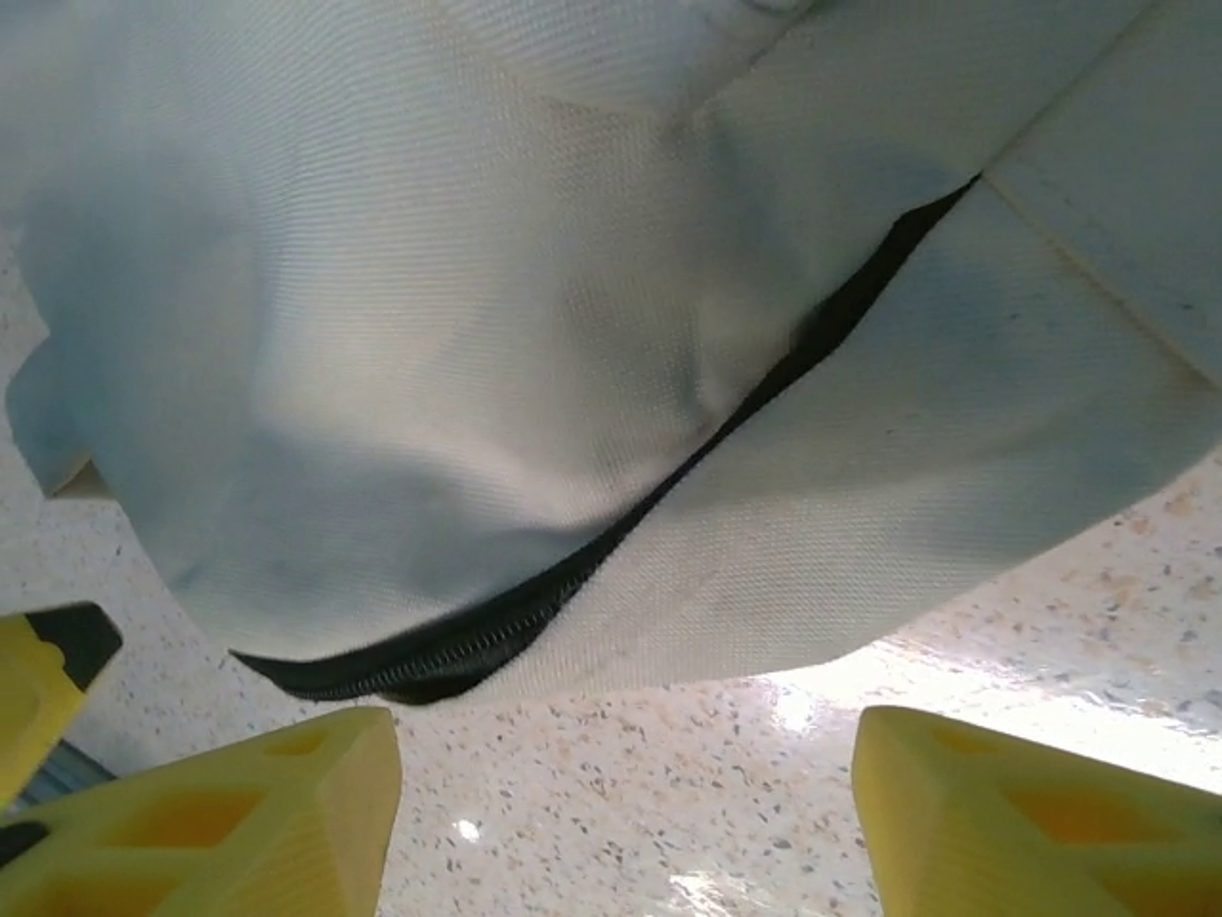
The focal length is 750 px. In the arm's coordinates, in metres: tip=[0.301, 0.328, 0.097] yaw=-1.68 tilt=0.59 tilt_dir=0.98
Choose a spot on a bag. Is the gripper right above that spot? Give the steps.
Bag: pixel (510, 348)
Spot straight below the gripper: (732, 639)
Error right in the picture ≈ -0.036 m
Error up in the picture ≈ 0.047 m
Picture right, in the arm's axes = (cos(yaw), sin(yaw)) = (cos(-1.68), sin(-1.68)) = (-0.109, -0.994)
Picture up, in the arm's axes = (-sin(yaw), cos(yaw)) = (0.994, -0.109)
Move = error right × picture right + error up × picture up = -0.036 × (-0.109, -0.994) + 0.047 × (0.994, -0.109) = (0.051, 0.031) m
Target = tip + move = (0.301, 0.328) + (0.051, 0.031) = (0.352, 0.359) m
Length of the move = √(0.051² + 0.031²) = 0.060 m
Lined up (within 0.02 m)? 0.060 ≥ 0.02, so no
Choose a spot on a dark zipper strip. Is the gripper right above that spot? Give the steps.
Dark zipper strip: pixel (440, 660)
Spot straight below the gripper: (732, 639)
Error right in the picture ≈ -0.048 m
Error up in the picture ≈ -0.006 m
Picture right, in the arm's axes = (cos(yaw), sin(yaw)) = (cos(-1.68), sin(-1.68)) = (-0.109, -0.994)
Picture up, in the arm's axes = (-sin(yaw), cos(yaw)) = (0.994, -0.109)
Move = error right × picture right + error up × picture up = -0.048 × (-0.109, -0.994) + (-0.006) × (0.994, -0.109) = (-0.001, 0.048) m
Target = tip + move = (0.301, 0.328) + (-0.001, 0.048) = (0.300, 0.376) m
Length of the move = √((-0.001)² + 0.048²) = 0.048 m
Lined up (within 0.02 m)? 0.048 ≥ 0.02, so no
